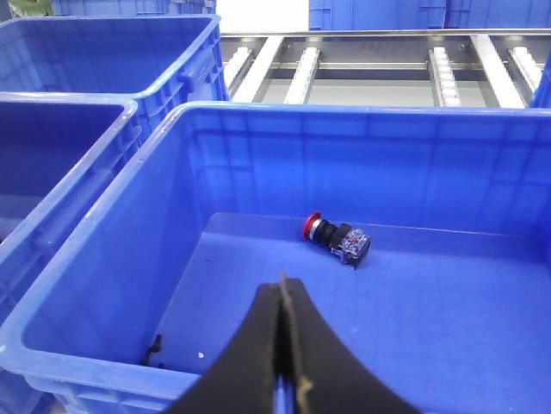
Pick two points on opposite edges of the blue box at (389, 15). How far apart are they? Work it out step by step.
Physical size ≈ 41.5 cm
Edge pixels: (310, 15), (445, 15)
Apparent size = 445 − 310 = 135 px
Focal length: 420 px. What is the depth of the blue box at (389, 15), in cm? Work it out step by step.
Distance from the camera = focal length × physical size / apparent size = 420 × 41.5 / 135 = 129.1 cm
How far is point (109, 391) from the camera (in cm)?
24.2
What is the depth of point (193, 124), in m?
0.486
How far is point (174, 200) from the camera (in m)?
0.463
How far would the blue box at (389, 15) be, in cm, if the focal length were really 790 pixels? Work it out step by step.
Distance from the camera = focal length × physical size / apparent size = 790 × 41.5 / 135 = 242.9 cm
